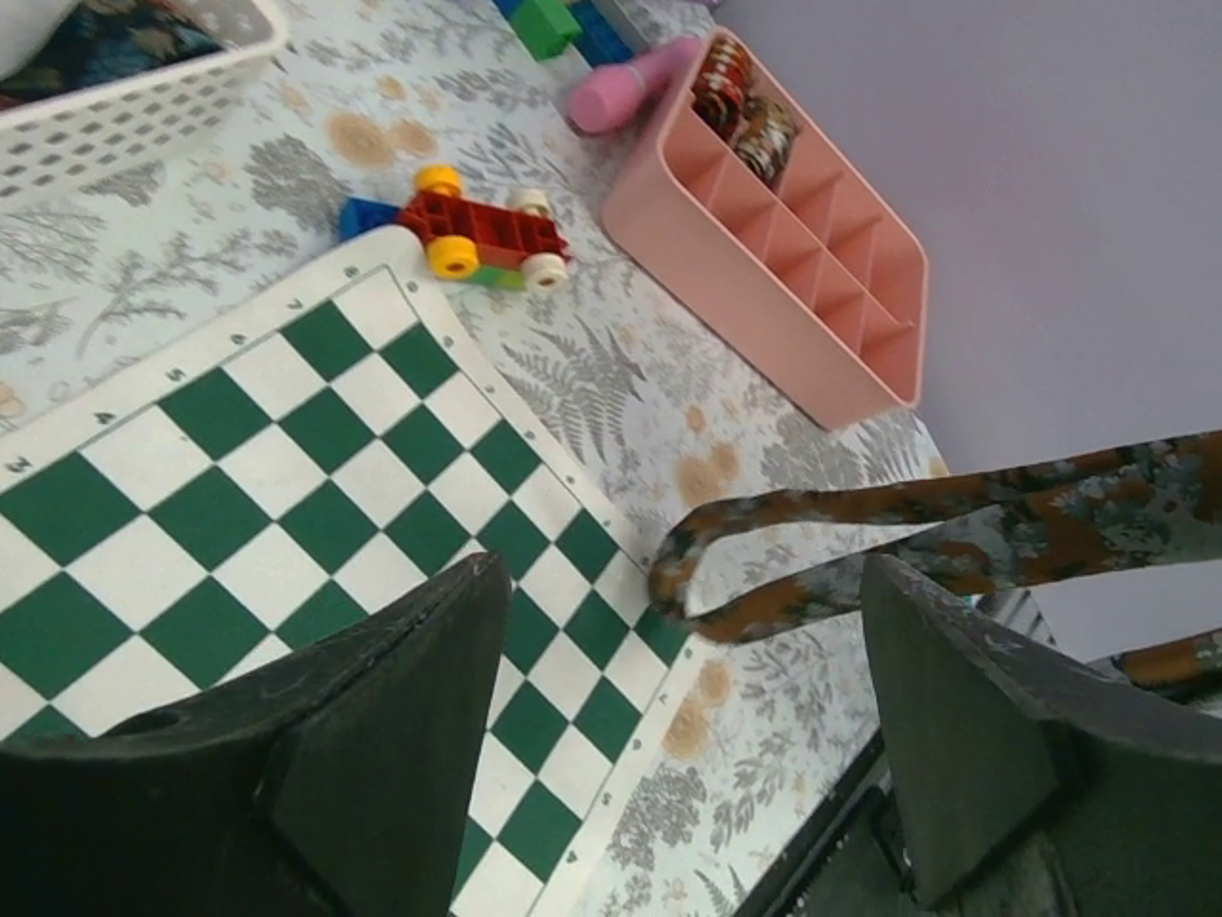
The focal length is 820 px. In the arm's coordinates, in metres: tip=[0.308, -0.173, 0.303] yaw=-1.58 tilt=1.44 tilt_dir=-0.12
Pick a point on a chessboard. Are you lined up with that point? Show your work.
Chessboard: pixel (224, 505)
Spot straight below the gripper: (228, 777)
Gap right in the image: about -0.033 m
Gap up in the image: about 0.115 m
Image right, in the arm's axes = (cos(yaw), sin(yaw)) = (cos(-1.58), sin(-1.58)) = (-0.009, -1.000)
Image up, in the arm's axes = (-sin(yaw), cos(yaw)) = (1.000, -0.009)
Move = gap right * image right + gap up * image up = -0.033 * (-0.009, -1.000) + 0.115 * (1.000, -0.009) = (0.115, 0.032) m
New position = tip + move = (0.308, -0.173) + (0.115, 0.032) = (0.423, -0.141) m
Length of the move = sqrt(0.115^2 + 0.032^2) = 0.119 m
Lined up (within 0.02 m)? 0.119 >= 0.02, so no
